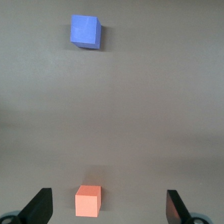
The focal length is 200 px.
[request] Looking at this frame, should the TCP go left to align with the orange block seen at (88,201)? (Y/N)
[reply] Y
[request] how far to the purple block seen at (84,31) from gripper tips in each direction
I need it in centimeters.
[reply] Estimate: 7.8 cm left, 23.6 cm up and 31.7 cm forward.
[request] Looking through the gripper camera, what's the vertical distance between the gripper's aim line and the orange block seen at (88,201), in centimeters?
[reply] Target offset 19.8 cm down.
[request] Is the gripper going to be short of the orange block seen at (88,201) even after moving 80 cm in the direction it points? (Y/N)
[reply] N
